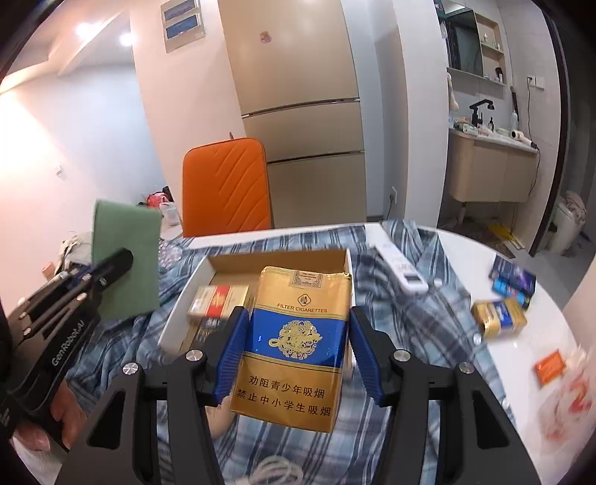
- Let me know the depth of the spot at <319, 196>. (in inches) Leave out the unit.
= 42.9
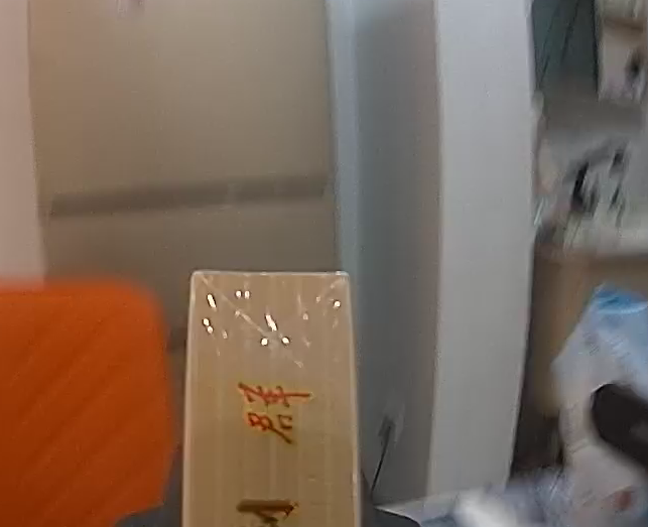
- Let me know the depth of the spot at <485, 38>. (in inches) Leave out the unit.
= 48.5
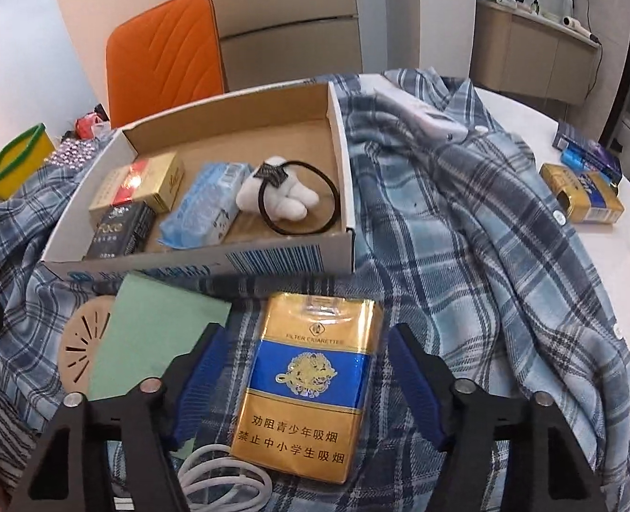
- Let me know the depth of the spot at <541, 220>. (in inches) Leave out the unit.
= 5.3
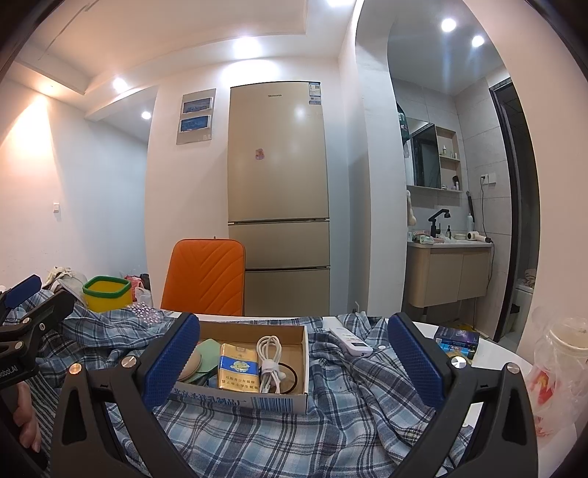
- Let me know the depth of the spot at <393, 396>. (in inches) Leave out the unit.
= 8.4
